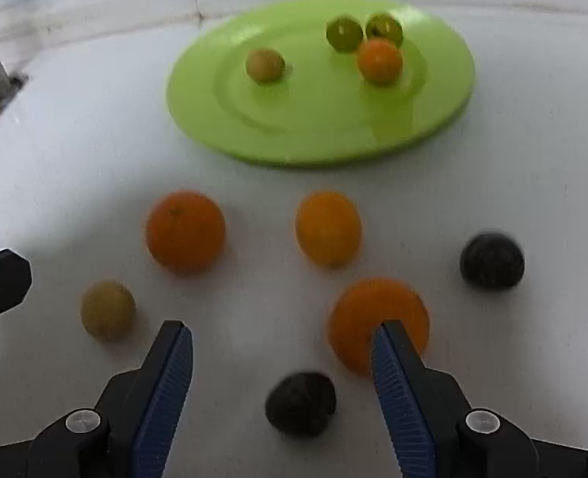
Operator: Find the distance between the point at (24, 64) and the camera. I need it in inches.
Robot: 17.5 in
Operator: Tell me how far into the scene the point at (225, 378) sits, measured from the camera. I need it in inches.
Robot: 7.8 in
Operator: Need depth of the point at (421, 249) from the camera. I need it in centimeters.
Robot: 22.7 cm
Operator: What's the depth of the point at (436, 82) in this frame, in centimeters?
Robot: 29.0 cm
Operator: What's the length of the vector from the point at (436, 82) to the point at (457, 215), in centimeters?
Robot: 10.6 cm
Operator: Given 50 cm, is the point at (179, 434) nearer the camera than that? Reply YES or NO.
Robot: YES
